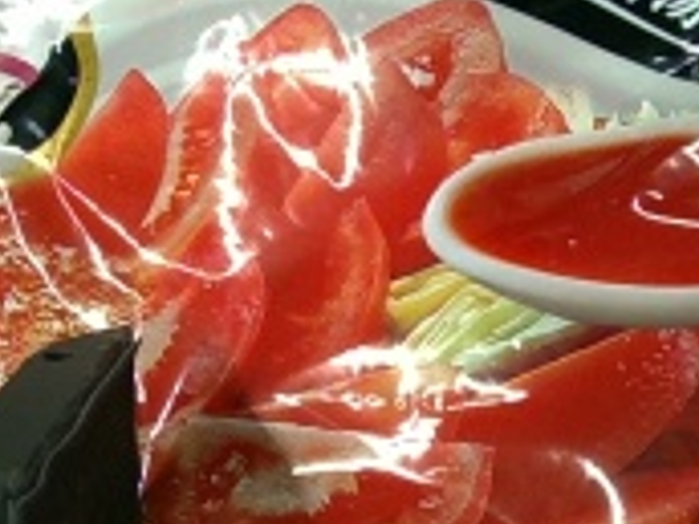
1. How far from the camera would you say the surface at column 221, row 6 is, in cm? Return JSON.
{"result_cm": 10.7}
2. Where along the depth axis is the packet at column 375, row 302, counting from the camera, in cm? Return JSON.
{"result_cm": 9.2}
3. Which one is more in the foreground, the surface at column 611, row 310 or the surface at column 152, row 34? Return JSON.
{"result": "surface at column 611, row 310"}
4. For this image, determine the depth of the surface at column 363, row 87. (in cm) Return JSON.
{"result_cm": 9.8}
